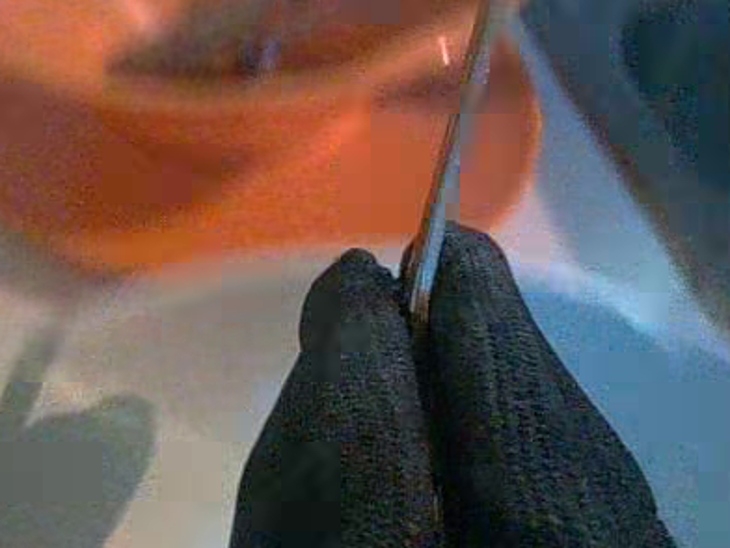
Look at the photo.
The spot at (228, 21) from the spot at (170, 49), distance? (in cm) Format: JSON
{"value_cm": 2.4}
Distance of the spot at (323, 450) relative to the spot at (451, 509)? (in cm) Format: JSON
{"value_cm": 1.2}
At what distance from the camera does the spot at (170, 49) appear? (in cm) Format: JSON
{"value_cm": 27.5}
